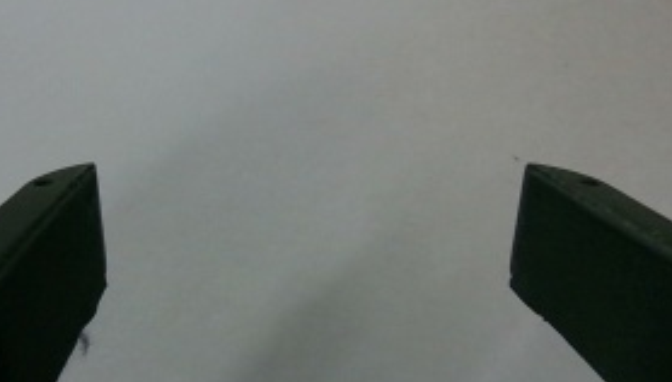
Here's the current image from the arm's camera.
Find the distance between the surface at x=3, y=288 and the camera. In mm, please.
60 mm.
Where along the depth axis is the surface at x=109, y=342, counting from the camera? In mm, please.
151 mm.
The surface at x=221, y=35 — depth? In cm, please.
20.3 cm.
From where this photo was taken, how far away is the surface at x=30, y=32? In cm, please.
20.9 cm.
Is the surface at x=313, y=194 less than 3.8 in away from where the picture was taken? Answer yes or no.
No.
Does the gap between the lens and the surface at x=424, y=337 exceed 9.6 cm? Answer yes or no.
Yes.
